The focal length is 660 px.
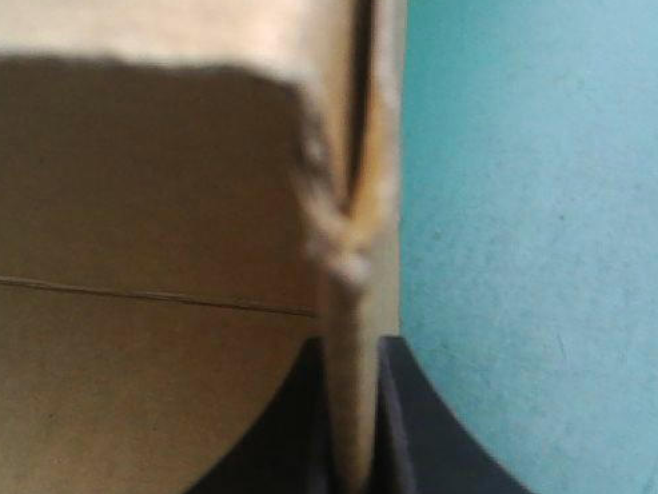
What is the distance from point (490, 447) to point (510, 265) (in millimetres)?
71

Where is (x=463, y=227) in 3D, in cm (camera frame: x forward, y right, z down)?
(27.8, 5.7, -0.8)

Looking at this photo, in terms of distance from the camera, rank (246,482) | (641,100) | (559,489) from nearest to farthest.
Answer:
(246,482), (559,489), (641,100)

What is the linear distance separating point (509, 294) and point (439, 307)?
28 millimetres

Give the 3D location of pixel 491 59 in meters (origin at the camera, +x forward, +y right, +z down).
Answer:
(0.311, 0.078, -0.090)

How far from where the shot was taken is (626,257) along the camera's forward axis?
259 mm

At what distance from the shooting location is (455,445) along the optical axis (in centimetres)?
8.5

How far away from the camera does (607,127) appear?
28.4 cm

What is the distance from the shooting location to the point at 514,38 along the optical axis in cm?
31.4

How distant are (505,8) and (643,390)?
19.2cm

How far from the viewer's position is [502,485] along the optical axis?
0.08 meters

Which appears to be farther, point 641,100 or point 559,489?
point 641,100

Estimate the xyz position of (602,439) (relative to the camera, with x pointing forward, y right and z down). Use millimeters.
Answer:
(235, 96, 68)

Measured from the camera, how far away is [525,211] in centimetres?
27.5

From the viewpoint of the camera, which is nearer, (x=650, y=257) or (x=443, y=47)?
(x=650, y=257)

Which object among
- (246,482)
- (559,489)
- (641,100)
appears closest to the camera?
(246,482)

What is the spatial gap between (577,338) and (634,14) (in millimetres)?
164

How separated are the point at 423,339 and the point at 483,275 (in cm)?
3.6

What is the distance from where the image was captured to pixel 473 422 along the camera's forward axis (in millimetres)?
246

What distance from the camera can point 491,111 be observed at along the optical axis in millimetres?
299

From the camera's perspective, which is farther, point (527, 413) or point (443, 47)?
point (443, 47)

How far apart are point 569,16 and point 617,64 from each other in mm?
36

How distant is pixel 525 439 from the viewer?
240 millimetres
